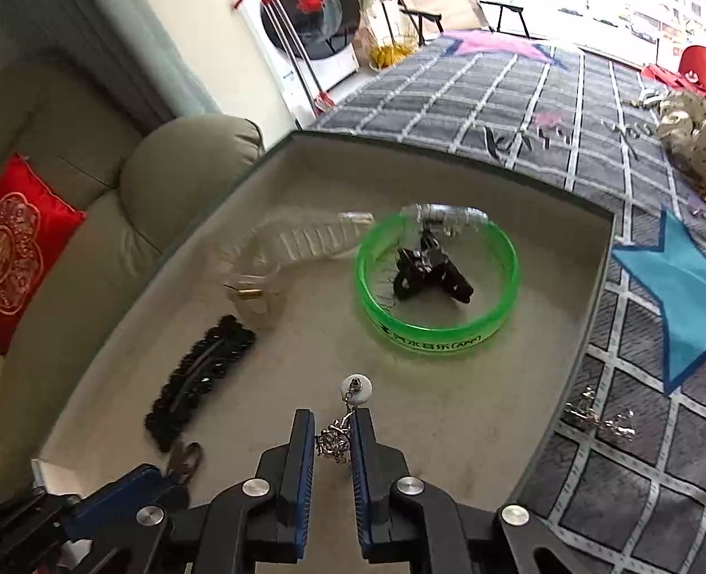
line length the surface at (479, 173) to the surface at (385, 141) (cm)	6
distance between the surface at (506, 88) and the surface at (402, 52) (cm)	175
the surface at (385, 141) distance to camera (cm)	19
